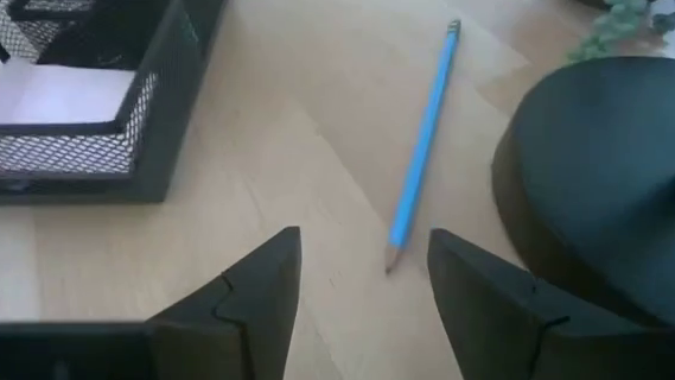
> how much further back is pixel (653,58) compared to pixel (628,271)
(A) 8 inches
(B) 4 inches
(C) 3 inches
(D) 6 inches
(C) 3 inches
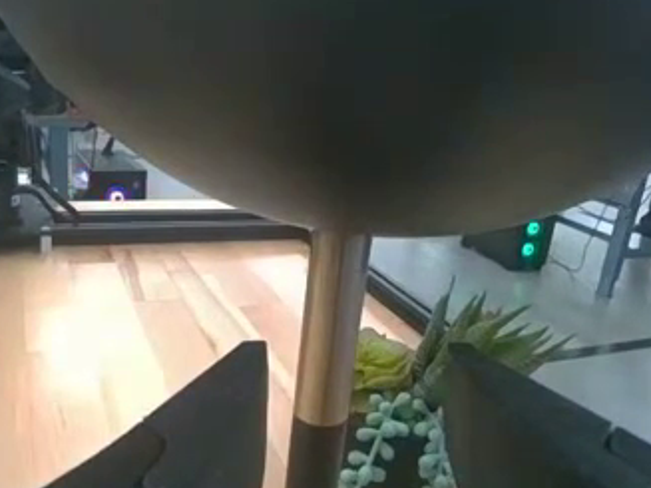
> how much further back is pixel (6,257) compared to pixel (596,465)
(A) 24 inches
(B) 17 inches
(A) 24 inches
